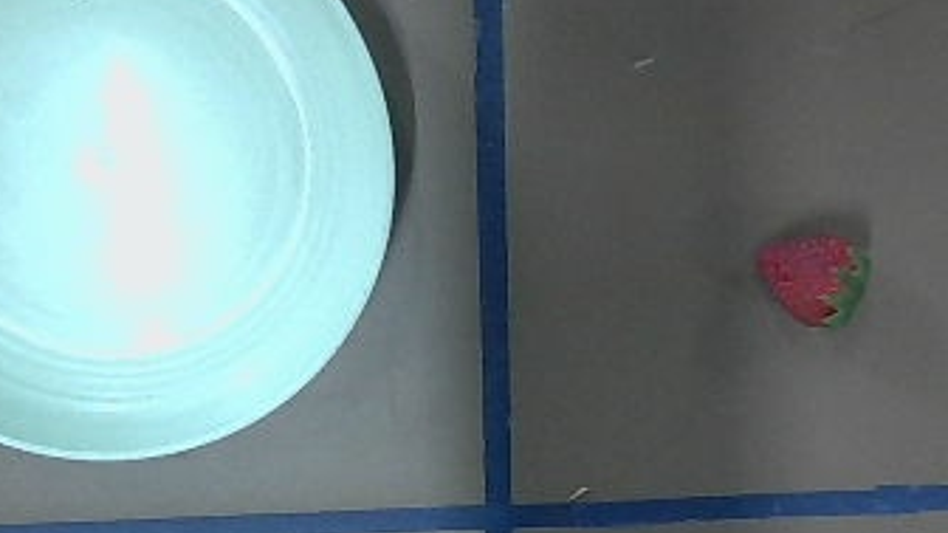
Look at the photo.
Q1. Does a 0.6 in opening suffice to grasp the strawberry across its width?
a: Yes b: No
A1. b

